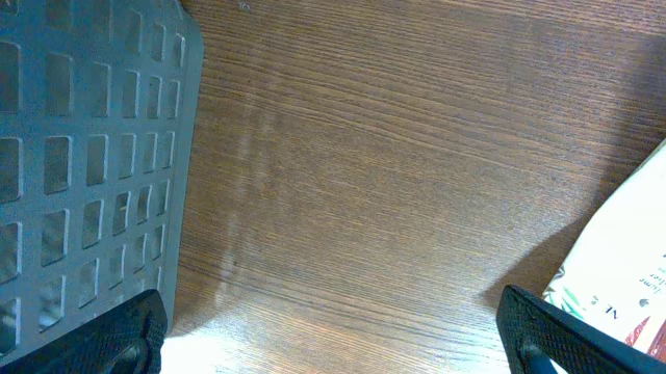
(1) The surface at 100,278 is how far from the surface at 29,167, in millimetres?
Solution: 91mm.
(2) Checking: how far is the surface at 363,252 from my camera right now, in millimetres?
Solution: 289mm.
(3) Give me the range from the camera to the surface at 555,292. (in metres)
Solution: 0.254m.
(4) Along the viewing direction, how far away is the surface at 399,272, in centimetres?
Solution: 28.6cm.
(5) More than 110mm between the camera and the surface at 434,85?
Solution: Yes.
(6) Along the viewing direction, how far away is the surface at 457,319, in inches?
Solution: 11.1in.
